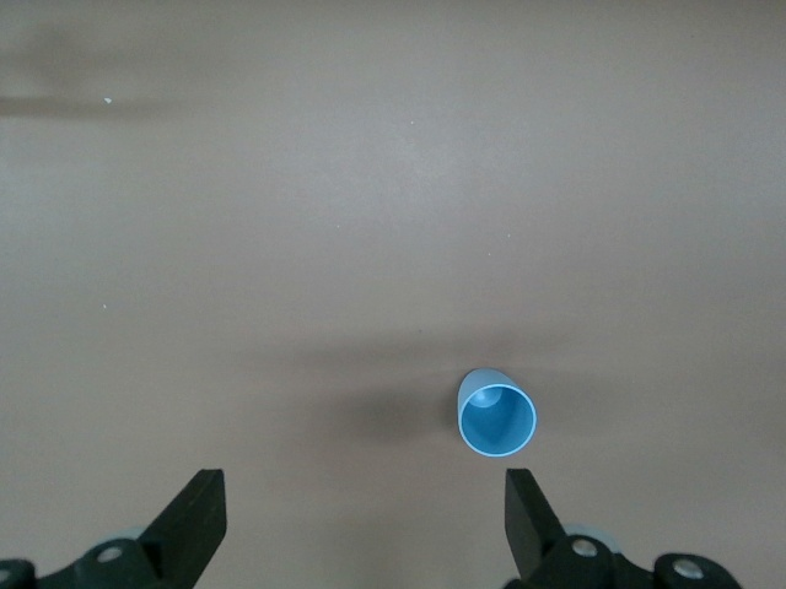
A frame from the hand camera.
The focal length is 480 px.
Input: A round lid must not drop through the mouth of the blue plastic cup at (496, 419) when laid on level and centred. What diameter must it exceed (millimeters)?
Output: 72
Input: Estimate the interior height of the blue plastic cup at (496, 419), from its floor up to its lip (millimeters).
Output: 95
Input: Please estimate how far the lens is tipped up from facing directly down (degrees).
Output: 8
